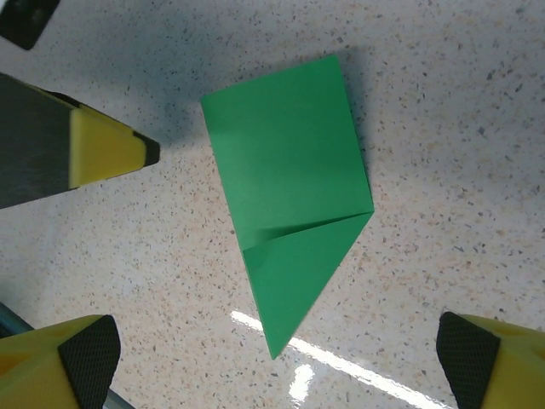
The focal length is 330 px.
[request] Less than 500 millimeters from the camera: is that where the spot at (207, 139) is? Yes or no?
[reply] Yes
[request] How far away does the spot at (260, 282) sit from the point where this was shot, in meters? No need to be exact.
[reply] Approximately 0.23 meters
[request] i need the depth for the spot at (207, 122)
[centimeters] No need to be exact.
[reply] Approximately 22 centimeters
